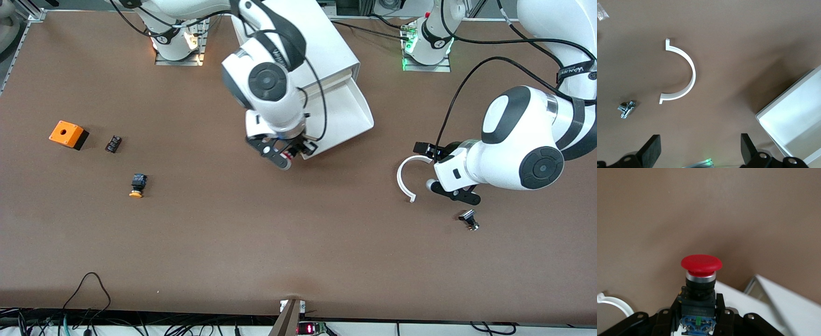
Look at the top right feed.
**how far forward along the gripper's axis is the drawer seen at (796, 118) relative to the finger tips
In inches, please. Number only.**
11

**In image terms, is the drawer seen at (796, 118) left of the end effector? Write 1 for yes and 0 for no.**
0

